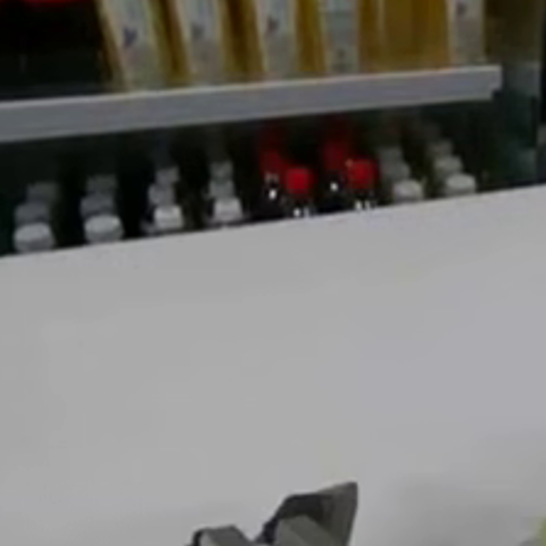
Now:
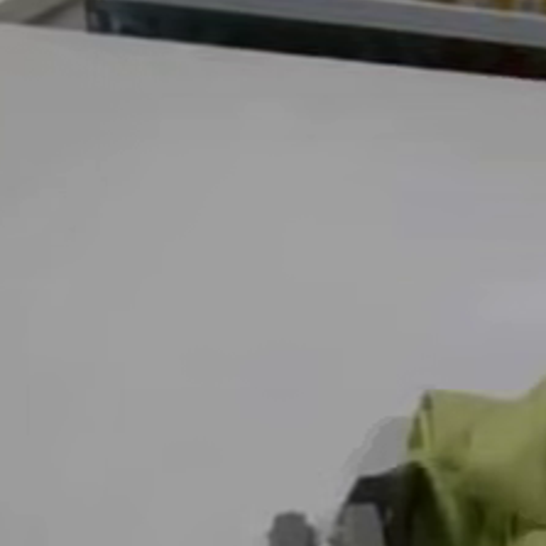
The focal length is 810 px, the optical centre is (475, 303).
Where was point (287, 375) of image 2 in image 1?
out of view
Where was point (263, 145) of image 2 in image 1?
[125, 430]
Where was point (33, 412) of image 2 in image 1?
out of view
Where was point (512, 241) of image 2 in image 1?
out of view
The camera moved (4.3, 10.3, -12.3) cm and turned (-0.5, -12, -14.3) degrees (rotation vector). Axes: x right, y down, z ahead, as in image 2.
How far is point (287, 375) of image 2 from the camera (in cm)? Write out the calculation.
In image 1: out of view, so can't triangulate
Depth ≈ 27.9 cm
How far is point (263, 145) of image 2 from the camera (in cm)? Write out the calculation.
In image 1: (125, 430)
Lens distortion: small
With the camera's turn undone = (125, 430) rotated by (0.5, 12, 14.3) degrees = (293, 351)
Disparity in y = 351 - 145 = 206 px
Pixels from centre = 351 - 303 = 48 px
Depth = (focal length · move down - pixels from centre · move ahead) / disparity = (810 · 10.3 - 48 · (-12.3)) / 206 = (8343 - (-590.4)) / 206 = 8933.4 / 206 = 43.4 cm
